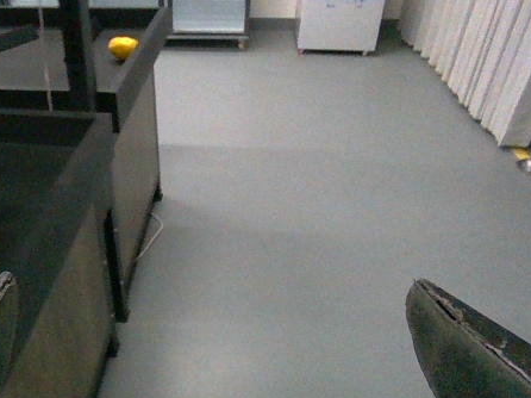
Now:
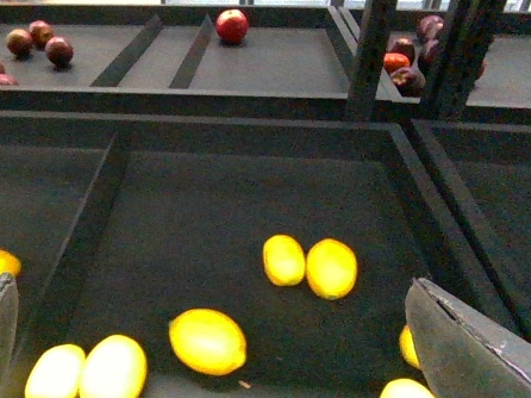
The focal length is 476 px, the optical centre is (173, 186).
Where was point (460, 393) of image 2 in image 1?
on the gripper
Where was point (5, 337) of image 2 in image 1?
on the gripper
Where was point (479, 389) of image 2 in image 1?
on the gripper
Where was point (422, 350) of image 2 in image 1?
on the gripper
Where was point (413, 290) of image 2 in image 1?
on the gripper
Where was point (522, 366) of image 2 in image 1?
on the gripper
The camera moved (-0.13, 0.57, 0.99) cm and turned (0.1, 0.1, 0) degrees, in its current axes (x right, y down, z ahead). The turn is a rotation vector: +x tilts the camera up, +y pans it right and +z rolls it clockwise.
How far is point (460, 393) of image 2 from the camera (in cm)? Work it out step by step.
In image 1: it moves with the camera, so can't triangulate
Estimated depth ≈ 8.4 cm
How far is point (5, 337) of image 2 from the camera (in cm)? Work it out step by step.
In image 1: it moves with the camera, so can't triangulate
Estimated depth ≈ 9.3 cm
